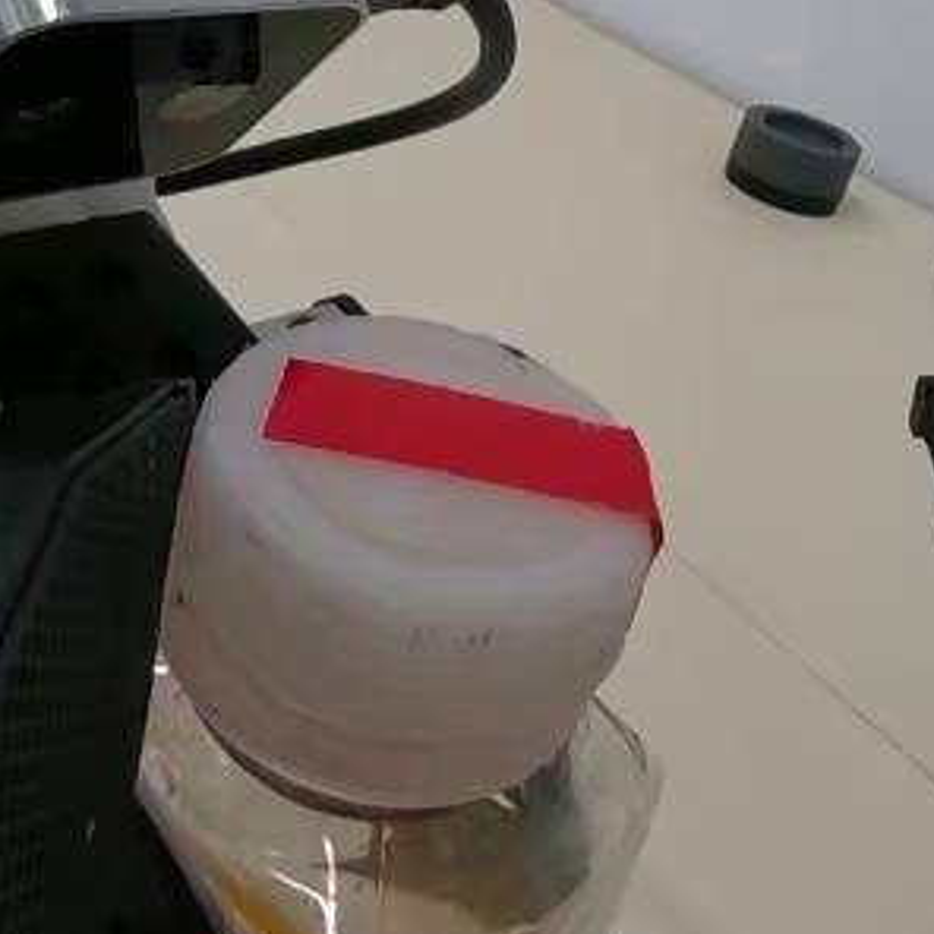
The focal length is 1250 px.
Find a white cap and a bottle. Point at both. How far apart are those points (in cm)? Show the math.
White cap: at (396, 632), depth ≈ 9.2 cm
Bottle: at (402, 803), depth ≈ 10.2 cm
Gap in the image plane ≈ 1.7 cm
Depth gap = 10.2 - 9.2 = 1.0 cm
Distance = √(gap in the image plane² + depth gap²) = √(1.7² + 1.0²) = 2.0 cm
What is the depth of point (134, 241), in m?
0.166
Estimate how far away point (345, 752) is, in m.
0.098
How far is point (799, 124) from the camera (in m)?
0.654
